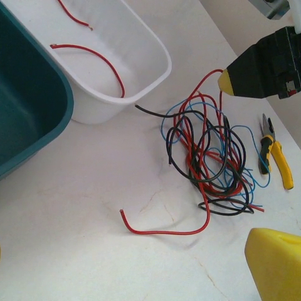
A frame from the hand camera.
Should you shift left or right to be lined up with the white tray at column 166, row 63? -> right
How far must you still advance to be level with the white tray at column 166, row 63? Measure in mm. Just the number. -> 256
